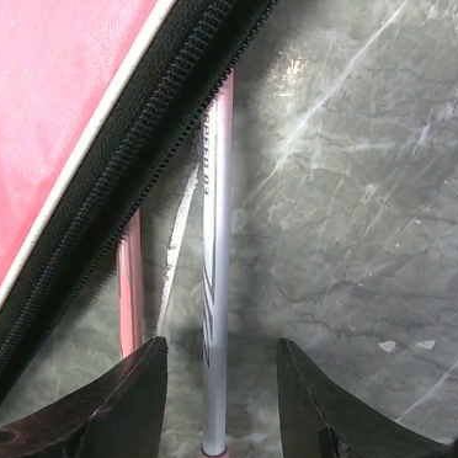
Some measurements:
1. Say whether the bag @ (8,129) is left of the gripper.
yes
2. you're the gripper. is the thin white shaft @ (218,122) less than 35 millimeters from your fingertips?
no
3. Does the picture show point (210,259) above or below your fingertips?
above
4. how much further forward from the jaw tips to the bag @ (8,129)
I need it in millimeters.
46
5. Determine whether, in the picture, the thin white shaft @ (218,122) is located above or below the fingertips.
above
